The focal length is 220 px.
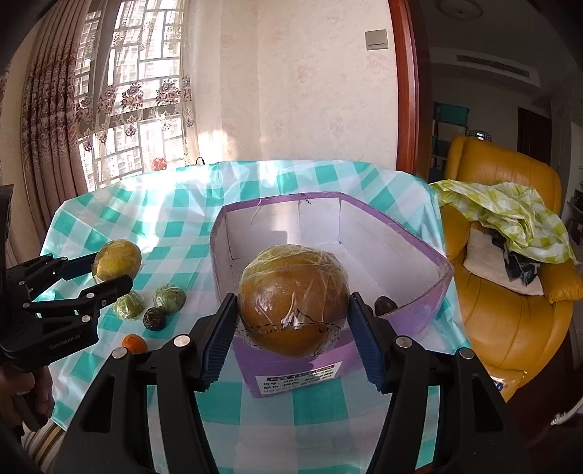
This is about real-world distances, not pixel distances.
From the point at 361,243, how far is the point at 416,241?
147 millimetres

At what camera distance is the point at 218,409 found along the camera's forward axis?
18.5cm

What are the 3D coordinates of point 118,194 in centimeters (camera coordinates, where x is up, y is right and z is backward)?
(15.3, -56.2, -55.5)

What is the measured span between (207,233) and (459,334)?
583 mm

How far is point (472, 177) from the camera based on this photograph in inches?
35.67

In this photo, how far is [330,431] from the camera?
6.44 inches

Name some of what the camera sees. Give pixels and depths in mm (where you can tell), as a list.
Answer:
- green checked cloth (507,215)
- wrapped orange-brown pomelo (293,299): 96 mm
- yellow armchair (510,314)
- purple box (284,368): 166 mm

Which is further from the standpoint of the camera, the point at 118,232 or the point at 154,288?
the point at 118,232

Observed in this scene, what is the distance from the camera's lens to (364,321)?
8.8 cm

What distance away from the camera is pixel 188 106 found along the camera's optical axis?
3.547 ft

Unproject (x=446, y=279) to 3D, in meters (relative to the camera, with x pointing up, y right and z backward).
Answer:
(-0.038, 0.157, -0.189)

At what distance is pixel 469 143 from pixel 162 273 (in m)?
1.557

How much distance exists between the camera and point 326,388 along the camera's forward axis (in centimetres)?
21.0

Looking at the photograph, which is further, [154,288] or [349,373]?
[154,288]

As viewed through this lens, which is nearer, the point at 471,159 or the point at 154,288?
the point at 154,288

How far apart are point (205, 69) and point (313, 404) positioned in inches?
55.88

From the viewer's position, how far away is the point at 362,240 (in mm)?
404

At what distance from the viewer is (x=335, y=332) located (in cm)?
10.1
